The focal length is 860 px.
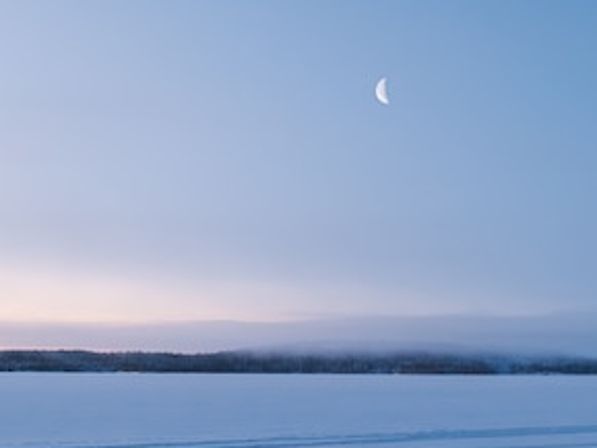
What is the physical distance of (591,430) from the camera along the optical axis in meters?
29.7

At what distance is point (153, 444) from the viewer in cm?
2498

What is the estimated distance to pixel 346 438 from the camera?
26999 millimetres

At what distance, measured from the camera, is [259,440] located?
26.1 metres
